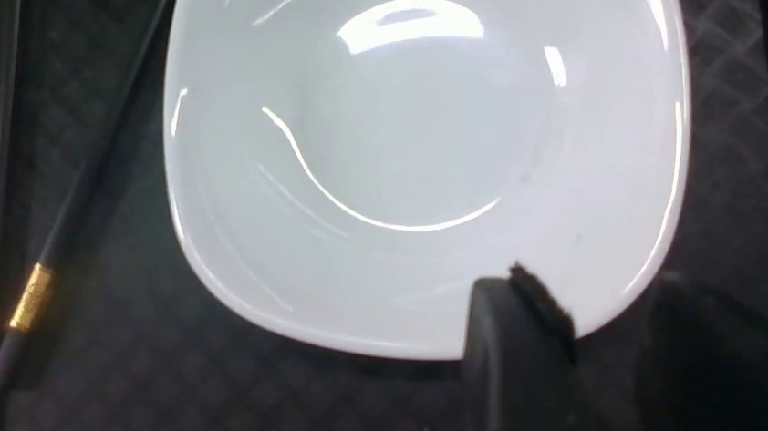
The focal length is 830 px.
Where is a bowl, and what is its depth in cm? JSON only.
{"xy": [428, 98], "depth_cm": 22.9}
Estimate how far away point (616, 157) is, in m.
0.200
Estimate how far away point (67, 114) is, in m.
0.261
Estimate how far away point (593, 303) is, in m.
0.187
